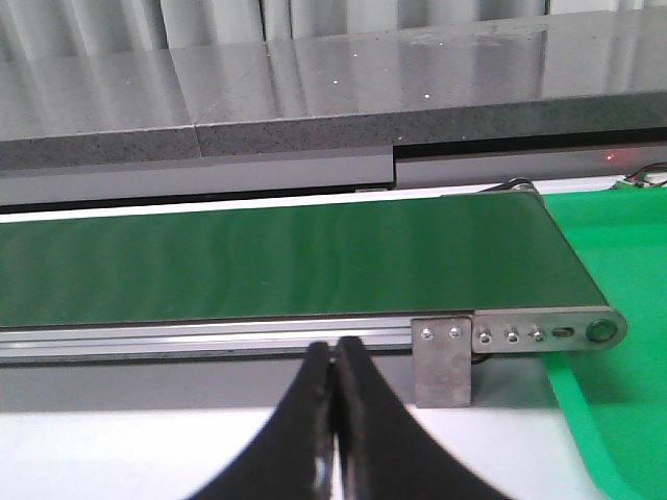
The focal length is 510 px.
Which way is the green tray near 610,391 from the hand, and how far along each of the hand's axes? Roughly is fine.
To touch the green tray near 610,391, the robot must shift its gripper 17 cm to the right, 13 cm down and 17 cm forward.
